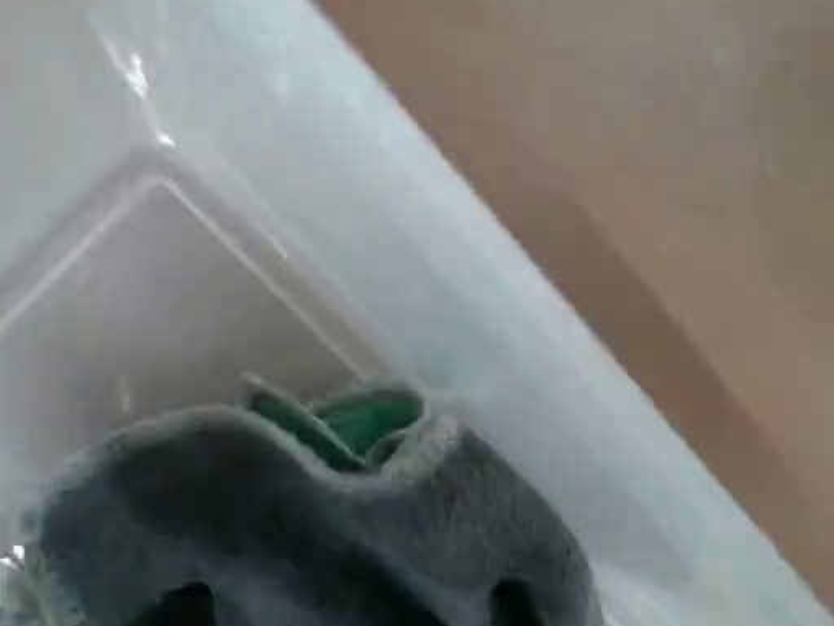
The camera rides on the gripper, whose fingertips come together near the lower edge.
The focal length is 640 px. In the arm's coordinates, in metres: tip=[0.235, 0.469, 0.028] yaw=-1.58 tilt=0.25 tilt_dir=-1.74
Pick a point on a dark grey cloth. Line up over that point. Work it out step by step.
Dark grey cloth: at (326, 546)
Going straight down, the gripper lands at: (359, 599)
Gap right in the image ≈ -0.009 m
Gap up in the image ≈ 0.022 m
Image right, in the arm's axes = (cos(yaw), sin(yaw)) = (cos(-1.58), sin(-1.58)) = (-0.009, -1.000)
Image up, in the arm's axes = (-sin(yaw), cos(yaw)) = (1.000, -0.009)
Move = gap right · image right + gap up · image up = -0.009 · (-0.009, -1.000) + 0.022 · (1.000, -0.009) = (0.022, 0.009) m
New position = tip + move = (0.235, 0.469) + (0.022, 0.009) = (0.257, 0.478) m
Length of the move = √(0.022² + 0.009²) = 0.024 m
Lined up before moving (within 0.02 m)? 0.024 ≥ 0.02, so no
